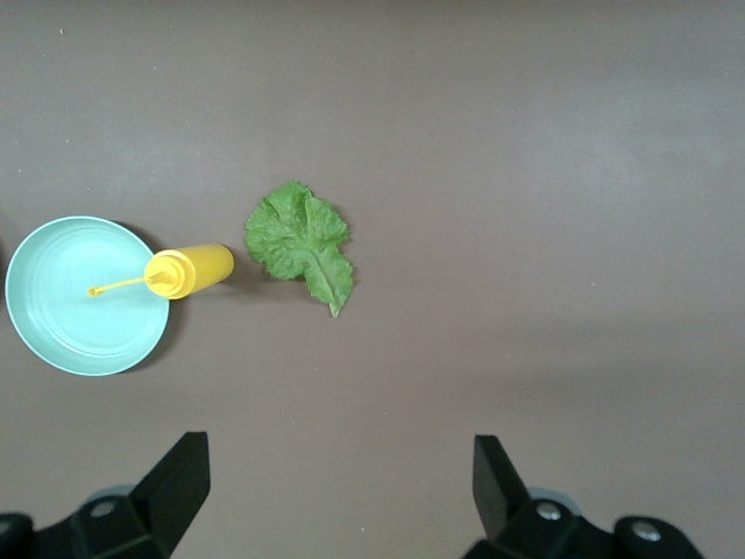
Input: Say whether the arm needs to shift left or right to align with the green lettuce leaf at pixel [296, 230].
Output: left
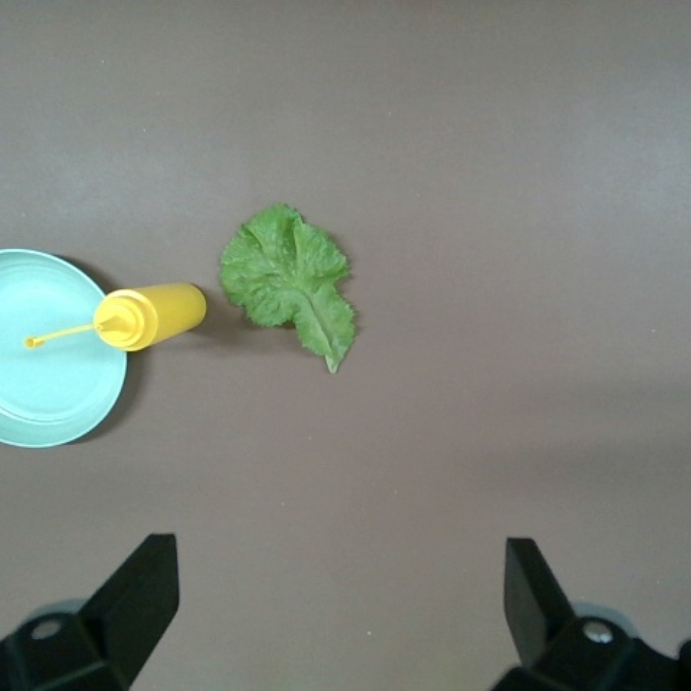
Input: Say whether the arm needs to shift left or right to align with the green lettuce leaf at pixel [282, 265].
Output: left
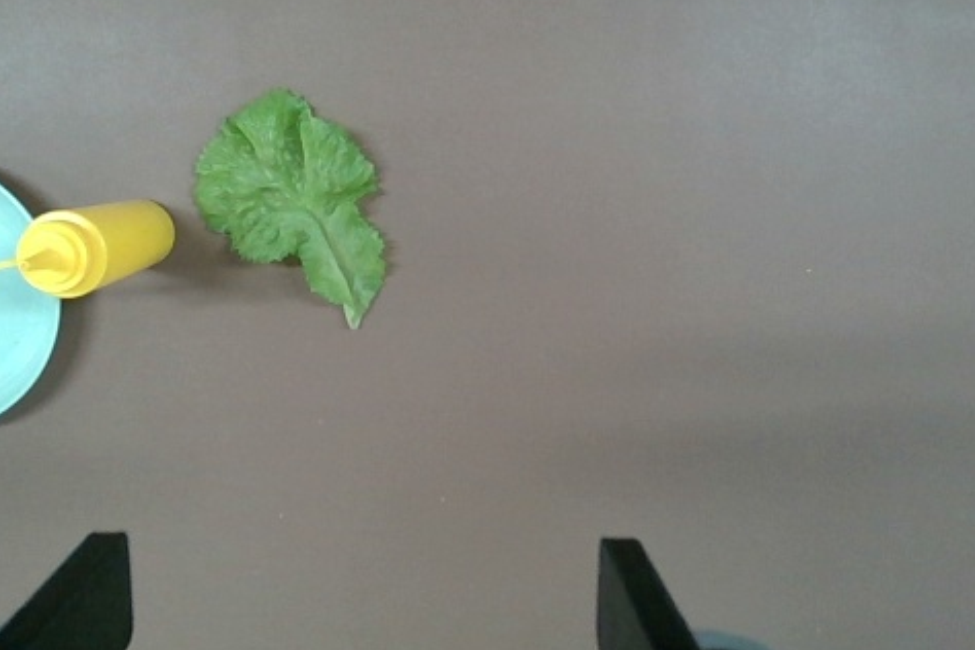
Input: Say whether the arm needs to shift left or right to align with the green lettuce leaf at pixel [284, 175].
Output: left
